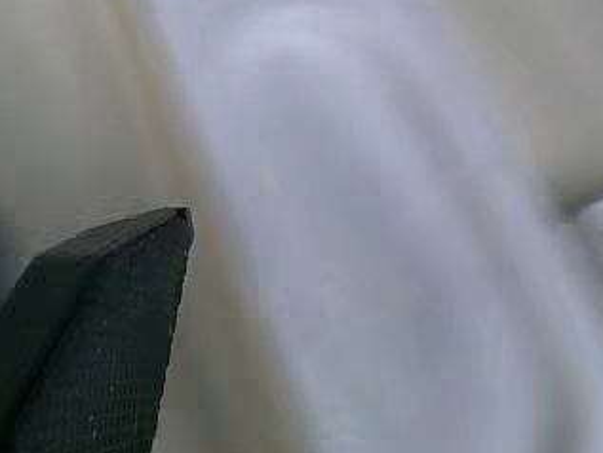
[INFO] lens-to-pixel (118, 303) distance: 7.9 cm
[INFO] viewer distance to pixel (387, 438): 16.1 cm
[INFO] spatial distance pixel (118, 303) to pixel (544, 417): 13.4 cm
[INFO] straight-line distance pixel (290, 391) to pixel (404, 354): 3.2 cm
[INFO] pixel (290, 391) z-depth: 15.7 cm
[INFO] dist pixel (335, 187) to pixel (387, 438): 6.5 cm
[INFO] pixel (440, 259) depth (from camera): 19.4 cm
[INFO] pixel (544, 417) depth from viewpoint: 18.1 cm
